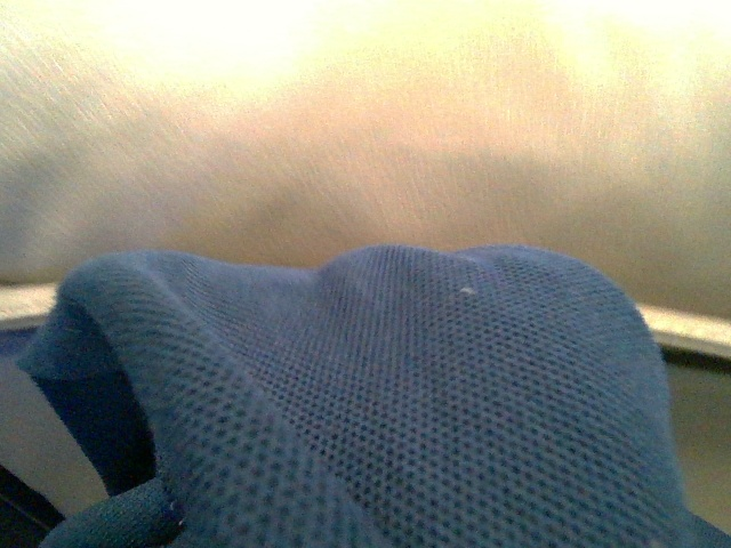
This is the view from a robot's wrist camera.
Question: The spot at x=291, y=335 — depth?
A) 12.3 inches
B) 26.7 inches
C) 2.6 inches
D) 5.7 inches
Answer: C)

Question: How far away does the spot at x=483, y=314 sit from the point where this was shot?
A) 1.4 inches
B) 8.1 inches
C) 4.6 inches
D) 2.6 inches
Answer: D)

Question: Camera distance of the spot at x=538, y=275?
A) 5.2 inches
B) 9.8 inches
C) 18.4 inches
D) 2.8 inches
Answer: D)

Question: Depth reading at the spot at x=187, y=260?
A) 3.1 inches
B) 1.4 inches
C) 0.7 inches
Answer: A)

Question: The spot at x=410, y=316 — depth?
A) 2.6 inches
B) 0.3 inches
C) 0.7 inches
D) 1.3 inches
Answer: A)

